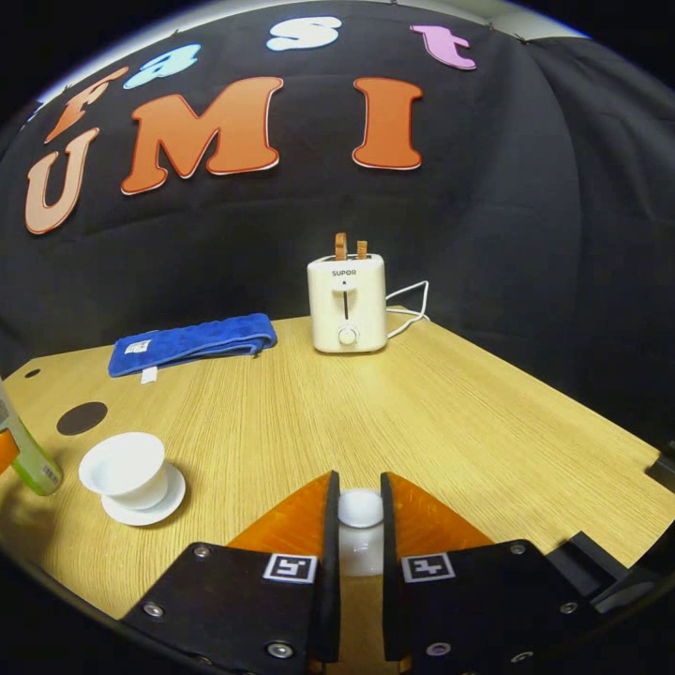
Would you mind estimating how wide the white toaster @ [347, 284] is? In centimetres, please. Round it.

12

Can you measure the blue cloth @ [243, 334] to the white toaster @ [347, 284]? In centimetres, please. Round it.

24

